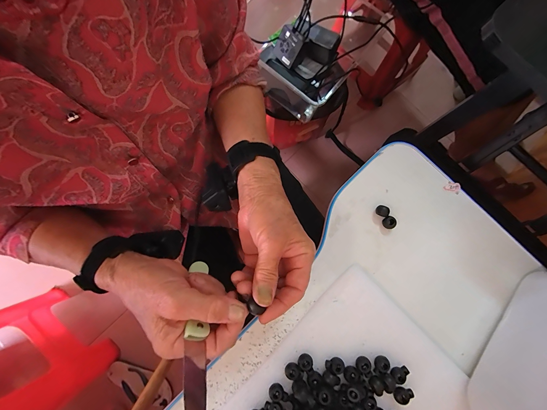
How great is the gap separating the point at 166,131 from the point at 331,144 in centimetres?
84.8

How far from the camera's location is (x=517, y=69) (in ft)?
0.964

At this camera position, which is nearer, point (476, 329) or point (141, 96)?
point (141, 96)

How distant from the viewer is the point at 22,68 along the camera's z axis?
0.501 feet

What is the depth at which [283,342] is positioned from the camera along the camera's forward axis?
318 mm

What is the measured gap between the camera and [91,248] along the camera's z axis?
26.4 centimetres

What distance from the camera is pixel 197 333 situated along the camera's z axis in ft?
0.716

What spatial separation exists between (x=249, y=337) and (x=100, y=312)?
884 millimetres

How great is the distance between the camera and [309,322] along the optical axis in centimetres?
32.1

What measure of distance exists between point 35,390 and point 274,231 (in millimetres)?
917

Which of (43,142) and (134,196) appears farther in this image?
(134,196)

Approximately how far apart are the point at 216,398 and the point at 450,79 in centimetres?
139.9

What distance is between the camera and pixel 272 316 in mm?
225

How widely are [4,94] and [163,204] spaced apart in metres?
0.203

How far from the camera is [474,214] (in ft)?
1.160

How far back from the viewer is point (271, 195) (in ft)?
0.837

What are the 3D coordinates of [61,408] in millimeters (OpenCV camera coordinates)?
(-746, 717, 875)

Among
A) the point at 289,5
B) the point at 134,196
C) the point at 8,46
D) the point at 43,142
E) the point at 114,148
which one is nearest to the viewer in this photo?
the point at 8,46

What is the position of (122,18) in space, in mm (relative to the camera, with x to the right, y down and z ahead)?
(-104, -128, 171)

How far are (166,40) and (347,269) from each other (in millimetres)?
323

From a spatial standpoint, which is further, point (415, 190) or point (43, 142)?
point (415, 190)

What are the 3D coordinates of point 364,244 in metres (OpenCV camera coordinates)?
(0.125, 0.054, 0.342)

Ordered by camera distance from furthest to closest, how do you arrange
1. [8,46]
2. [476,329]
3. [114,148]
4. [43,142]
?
[476,329], [114,148], [43,142], [8,46]
